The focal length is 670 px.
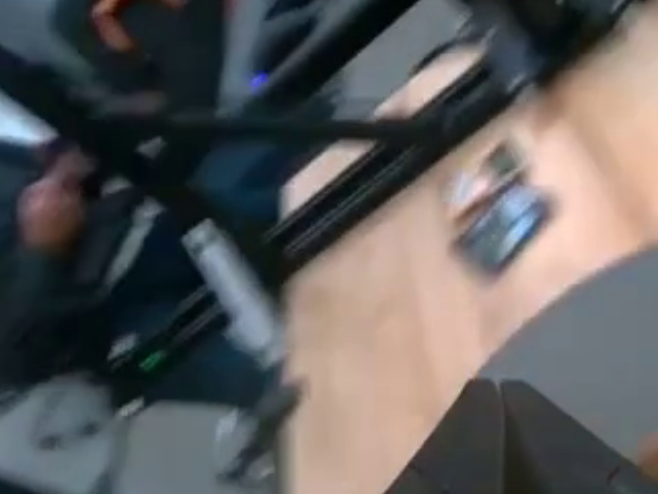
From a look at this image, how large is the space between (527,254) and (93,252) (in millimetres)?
1115

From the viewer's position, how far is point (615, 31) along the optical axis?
0.551 metres

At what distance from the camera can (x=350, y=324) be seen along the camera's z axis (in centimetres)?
58.3

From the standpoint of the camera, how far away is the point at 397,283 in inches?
22.44

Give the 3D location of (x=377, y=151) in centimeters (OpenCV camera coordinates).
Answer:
(5.2, -9.7, 69.2)

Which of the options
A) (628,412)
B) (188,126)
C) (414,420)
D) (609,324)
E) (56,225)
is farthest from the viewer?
(56,225)

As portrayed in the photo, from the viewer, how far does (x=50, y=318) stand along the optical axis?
743 mm

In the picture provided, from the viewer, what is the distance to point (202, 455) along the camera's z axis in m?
2.218

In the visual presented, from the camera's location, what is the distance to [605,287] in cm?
40.1

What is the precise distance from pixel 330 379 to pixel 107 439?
2514mm

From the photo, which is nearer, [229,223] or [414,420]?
[414,420]

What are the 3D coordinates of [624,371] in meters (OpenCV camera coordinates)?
(0.168, 0.070, 0.356)

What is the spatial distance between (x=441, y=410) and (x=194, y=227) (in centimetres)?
32.4

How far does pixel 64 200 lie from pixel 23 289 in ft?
0.598

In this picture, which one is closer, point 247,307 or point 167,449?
point 247,307

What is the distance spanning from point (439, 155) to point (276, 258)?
200 millimetres

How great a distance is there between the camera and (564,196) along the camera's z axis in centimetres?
48.0

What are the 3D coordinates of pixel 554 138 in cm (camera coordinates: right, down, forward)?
(18.4, -8.8, 53.0)

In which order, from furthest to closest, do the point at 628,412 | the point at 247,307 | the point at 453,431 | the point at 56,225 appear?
the point at 56,225 > the point at 247,307 > the point at 628,412 > the point at 453,431

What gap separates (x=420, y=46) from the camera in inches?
31.87

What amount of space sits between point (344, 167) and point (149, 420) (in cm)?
217.6

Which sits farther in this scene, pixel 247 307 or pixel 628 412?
pixel 247 307

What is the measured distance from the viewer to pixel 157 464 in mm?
2409
